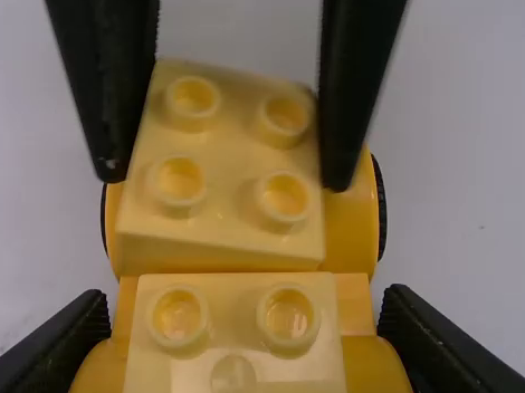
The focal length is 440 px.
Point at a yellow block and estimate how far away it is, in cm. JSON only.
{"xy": [221, 193], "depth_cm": 7.1}
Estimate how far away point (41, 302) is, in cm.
10.8
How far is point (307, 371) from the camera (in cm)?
6.1
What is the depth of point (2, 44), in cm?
16.4
